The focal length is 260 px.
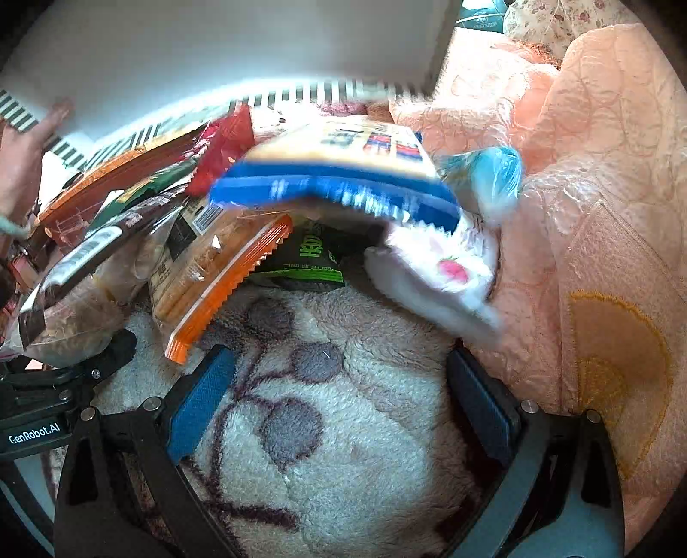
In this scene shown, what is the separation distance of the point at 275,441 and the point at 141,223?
11.1 cm

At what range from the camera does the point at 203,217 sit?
103mm

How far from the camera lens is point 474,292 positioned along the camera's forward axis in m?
0.090

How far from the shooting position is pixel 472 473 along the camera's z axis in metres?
0.073

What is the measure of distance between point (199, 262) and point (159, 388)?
0.066 meters

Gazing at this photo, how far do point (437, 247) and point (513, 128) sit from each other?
0.422 feet

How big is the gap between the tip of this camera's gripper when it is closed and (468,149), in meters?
0.163

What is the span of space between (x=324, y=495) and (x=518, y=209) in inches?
5.37

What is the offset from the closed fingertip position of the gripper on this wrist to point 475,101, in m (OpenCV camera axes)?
(0.117, -0.194, 0.042)

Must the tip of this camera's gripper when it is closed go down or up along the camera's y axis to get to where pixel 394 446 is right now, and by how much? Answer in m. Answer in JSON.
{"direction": "down", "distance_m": 0.025}

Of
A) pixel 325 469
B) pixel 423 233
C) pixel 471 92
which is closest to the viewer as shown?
pixel 325 469

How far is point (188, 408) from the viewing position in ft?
0.223

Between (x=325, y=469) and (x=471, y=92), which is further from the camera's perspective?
(x=471, y=92)

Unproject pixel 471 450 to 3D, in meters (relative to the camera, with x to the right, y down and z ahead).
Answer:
(0.051, 0.067, 0.079)

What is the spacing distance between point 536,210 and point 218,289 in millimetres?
124

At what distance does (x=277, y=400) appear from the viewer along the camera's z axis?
0.095 meters

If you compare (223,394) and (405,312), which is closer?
(223,394)

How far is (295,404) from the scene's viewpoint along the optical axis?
0.093m

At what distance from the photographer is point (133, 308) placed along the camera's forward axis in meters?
0.124

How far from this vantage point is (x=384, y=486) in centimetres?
7.3

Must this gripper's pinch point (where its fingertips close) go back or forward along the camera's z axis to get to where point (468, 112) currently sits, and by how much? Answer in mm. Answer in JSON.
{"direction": "forward", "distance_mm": 25}

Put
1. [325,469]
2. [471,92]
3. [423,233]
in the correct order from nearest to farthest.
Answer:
1. [325,469]
2. [423,233]
3. [471,92]

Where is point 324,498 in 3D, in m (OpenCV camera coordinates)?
(-0.006, 0.078, 0.071)

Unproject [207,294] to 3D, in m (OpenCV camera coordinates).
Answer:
(-0.046, 0.005, 0.083)

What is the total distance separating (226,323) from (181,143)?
0.574 metres

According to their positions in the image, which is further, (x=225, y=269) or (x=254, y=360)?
(x=254, y=360)

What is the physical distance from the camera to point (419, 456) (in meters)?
0.080
